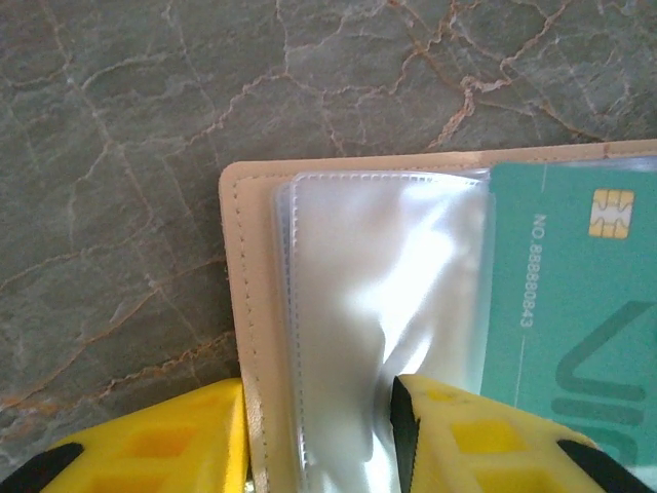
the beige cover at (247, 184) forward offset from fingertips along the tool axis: 0.016 metres.
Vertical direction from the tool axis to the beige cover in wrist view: Up.
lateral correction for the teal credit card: Right.
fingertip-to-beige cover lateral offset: 0.018 metres to the left.
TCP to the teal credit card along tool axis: 0.008 metres.
